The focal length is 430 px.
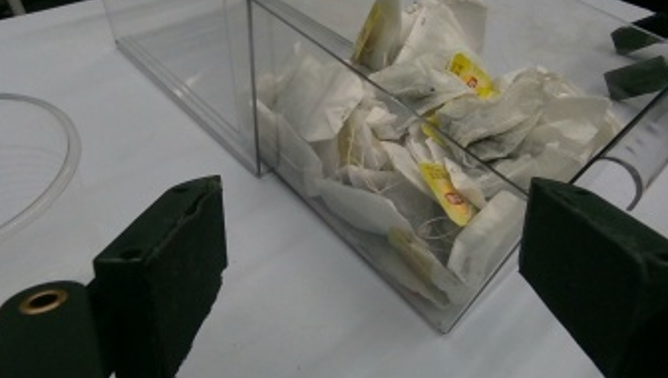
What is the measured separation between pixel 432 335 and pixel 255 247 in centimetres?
9.5

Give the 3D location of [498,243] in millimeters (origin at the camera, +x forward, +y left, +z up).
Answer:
(162, -62, -20)

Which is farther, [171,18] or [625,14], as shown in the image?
[625,14]

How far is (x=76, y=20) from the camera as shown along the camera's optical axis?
0.352 meters

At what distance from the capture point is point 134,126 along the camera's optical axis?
27.3cm

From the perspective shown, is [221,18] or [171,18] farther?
[171,18]

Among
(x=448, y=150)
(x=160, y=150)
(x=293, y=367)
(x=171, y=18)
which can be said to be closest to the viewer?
(x=293, y=367)

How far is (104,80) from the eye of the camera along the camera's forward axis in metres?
0.302

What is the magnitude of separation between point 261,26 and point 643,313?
16.3 cm

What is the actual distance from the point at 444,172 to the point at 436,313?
0.205ft

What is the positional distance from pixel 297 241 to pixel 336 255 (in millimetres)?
22

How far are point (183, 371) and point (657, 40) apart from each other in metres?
0.257

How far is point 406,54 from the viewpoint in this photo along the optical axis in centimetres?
23.1

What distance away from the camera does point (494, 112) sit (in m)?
0.195

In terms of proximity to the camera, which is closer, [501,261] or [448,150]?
[501,261]

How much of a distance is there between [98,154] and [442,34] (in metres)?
0.213

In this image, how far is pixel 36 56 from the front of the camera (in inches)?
12.34

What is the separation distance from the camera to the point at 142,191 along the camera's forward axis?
9.35 inches

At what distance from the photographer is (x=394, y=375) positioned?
0.184 m

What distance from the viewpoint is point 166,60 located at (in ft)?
0.892

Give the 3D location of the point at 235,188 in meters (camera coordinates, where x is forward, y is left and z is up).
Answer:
(0.246, 0.056, 0.001)

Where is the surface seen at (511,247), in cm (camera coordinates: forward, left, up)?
(15.8, -6.5, -2.1)

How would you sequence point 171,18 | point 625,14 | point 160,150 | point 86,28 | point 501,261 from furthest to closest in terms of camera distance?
point 625,14
point 86,28
point 160,150
point 171,18
point 501,261
